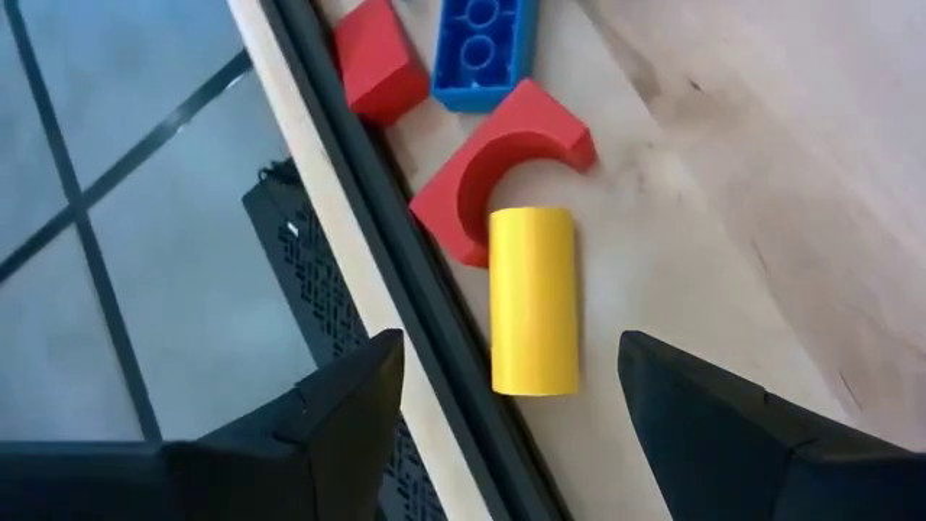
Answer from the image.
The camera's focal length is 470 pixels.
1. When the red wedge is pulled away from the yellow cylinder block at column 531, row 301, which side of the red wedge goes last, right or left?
right
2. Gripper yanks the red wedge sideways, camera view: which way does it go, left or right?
right
